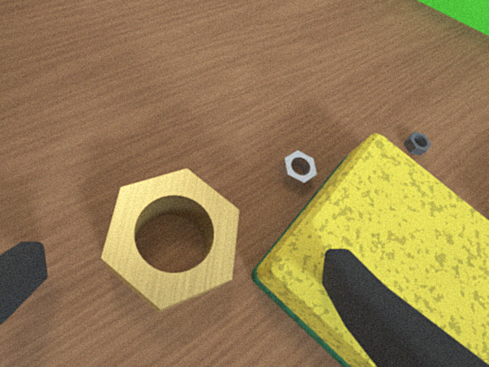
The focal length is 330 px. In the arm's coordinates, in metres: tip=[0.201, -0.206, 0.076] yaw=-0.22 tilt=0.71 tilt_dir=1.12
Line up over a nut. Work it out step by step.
Nut: at (186, 205)
Spot straight below the gripper: (178, 275)
Gap right in the picture: about 0.000 m
Gap up in the picture: about 0.022 m
Picture right, in the arm's axes = (cos(yaw), sin(yaw)) = (cos(-0.22), sin(-0.22)) = (0.976, -0.218)
Picture up, in the arm's axes = (-sin(yaw), cos(yaw)) = (0.218, 0.976)
Move = gap right * picture right + gap up * picture up = 0.000 * (0.976, -0.218) + 0.022 * (0.218, 0.976) = (0.005, 0.021) m
Goal = tip + move = (0.201, -0.206) + (0.005, 0.021) = (0.206, -0.185) m
Distance to move = sqrt(0.005^2 + 0.021^2) = 0.022 m
Lined up already (within 0.02 m)? 0.022 >= 0.02, so no
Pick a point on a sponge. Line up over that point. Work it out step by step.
Sponge: at (392, 243)
Spot straight below the gripper: (178, 275)
Gap right in the picture: about 0.068 m
Gap up in the picture: about 0.010 m
Picture right, in the arm's axes = (cos(yaw), sin(yaw)) = (cos(-0.22), sin(-0.22)) = (0.976, -0.218)
Picture up, in the arm's axes = (-sin(yaw), cos(yaw)) = (0.218, 0.976)
Move = gap right * picture right + gap up * picture up = 0.068 * (0.976, -0.218) + 0.010 * (0.218, 0.976) = (0.069, -0.005) m
Goal = tip + move = (0.201, -0.206) + (0.069, -0.005) = (0.270, -0.211) m
Distance to move = sqrt(0.069^2 + (-0.005)^2) = 0.069 m
Lined up already (within 0.02 m)? 0.069 >= 0.02, so no
